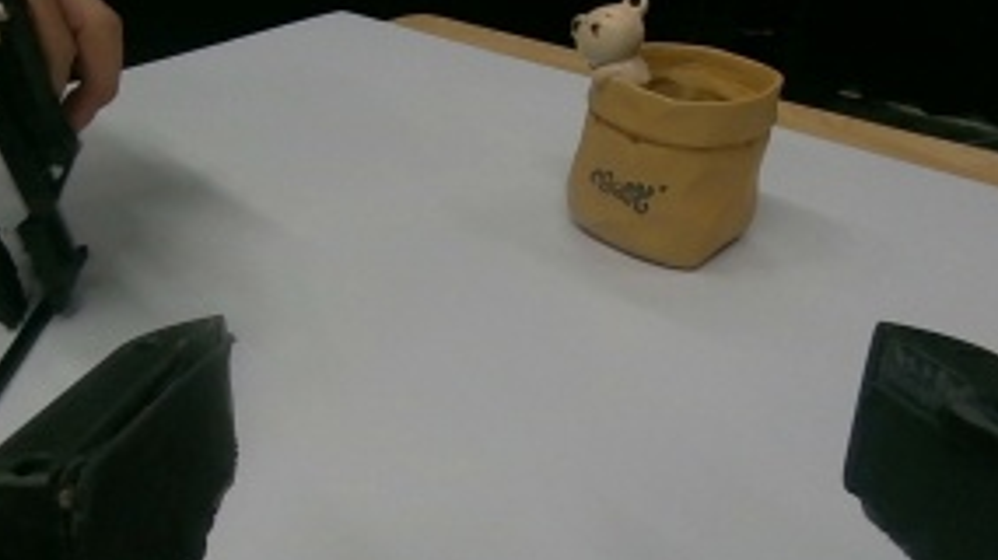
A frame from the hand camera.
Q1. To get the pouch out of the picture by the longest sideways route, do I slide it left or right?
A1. left

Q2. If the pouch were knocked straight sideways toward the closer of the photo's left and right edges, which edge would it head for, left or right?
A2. right

